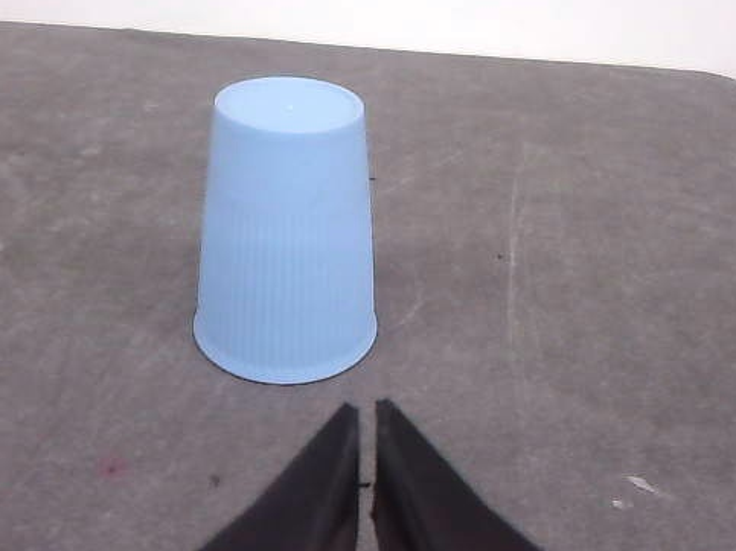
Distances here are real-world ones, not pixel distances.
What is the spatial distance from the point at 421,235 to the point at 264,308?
0.484 ft

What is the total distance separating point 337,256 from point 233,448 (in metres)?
0.082

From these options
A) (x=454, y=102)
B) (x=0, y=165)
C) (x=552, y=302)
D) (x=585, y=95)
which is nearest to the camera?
(x=552, y=302)

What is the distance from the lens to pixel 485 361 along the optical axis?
0.309 meters

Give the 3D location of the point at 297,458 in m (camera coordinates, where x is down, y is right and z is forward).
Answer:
(0.023, -0.009, 0.088)

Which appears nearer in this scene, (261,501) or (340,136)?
(261,501)

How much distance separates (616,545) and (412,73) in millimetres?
481

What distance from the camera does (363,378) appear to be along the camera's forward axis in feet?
0.967

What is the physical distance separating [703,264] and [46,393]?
34.2 cm

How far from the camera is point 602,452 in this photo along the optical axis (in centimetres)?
27.0

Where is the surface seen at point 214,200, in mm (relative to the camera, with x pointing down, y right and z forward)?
(-29, -59, 261)

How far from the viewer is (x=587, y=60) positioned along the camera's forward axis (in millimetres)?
691

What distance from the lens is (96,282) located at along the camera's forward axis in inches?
13.17

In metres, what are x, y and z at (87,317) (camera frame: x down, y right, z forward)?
(0.019, -0.127, 0.312)

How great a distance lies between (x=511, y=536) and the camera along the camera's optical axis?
0.227ft

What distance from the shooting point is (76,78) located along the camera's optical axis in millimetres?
552

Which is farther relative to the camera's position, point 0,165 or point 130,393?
point 0,165

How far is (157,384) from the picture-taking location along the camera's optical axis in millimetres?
282

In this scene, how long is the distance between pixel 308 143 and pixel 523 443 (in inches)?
5.58

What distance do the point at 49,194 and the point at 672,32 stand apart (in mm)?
587

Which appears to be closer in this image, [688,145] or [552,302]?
[552,302]

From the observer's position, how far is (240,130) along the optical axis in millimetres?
240

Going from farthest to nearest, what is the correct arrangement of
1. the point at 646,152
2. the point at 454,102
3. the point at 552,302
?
the point at 454,102, the point at 646,152, the point at 552,302
